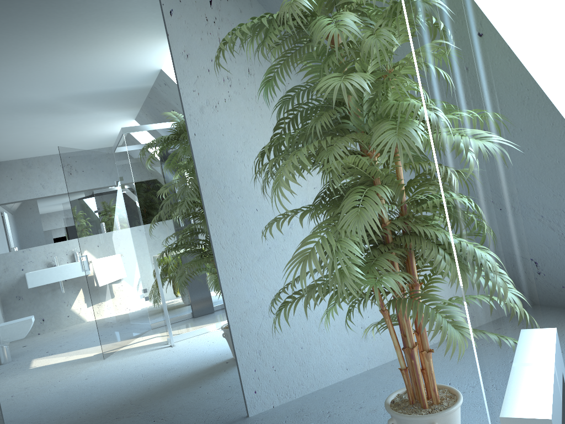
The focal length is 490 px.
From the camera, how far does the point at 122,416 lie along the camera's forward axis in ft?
7.81

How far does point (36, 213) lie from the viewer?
2.29 m

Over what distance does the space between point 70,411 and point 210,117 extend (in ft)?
5.27

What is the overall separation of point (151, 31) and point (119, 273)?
1268 millimetres

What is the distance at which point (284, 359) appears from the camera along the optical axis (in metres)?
2.73

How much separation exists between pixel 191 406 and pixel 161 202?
3.48ft

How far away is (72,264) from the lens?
7.68ft

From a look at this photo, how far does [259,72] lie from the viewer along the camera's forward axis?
2.79 metres

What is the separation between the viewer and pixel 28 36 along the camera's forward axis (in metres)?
2.34

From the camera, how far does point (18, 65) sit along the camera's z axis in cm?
231

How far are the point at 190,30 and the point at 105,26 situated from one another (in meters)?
0.43

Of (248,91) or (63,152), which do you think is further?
(248,91)

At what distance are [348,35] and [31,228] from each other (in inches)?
67.2

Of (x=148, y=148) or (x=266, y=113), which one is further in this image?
(x=266, y=113)

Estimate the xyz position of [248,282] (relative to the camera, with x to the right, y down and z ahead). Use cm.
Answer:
(-19, 39, 267)

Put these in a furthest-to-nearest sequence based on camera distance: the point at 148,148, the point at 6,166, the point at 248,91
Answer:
the point at 248,91, the point at 148,148, the point at 6,166

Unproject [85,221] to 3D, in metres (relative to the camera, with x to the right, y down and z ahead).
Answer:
(-0.96, 0.04, 2.38)

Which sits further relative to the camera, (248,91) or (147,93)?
(248,91)

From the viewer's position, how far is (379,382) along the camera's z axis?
2.71 metres

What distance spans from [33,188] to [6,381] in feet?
2.88

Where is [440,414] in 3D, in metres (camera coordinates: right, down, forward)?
(0.54, 0.70, 1.68)

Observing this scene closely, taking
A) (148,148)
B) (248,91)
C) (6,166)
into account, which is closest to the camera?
(6,166)

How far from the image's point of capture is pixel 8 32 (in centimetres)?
230
